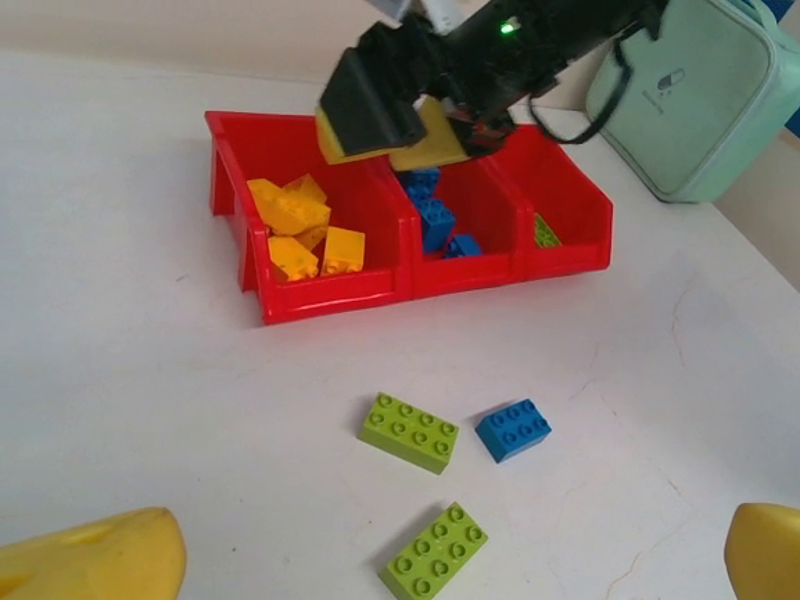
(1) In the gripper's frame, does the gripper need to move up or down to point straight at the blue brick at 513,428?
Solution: down
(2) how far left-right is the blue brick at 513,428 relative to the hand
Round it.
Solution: right 0.05 m
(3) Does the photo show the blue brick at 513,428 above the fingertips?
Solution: yes
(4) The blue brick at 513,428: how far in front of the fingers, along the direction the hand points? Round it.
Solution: 0.27 m
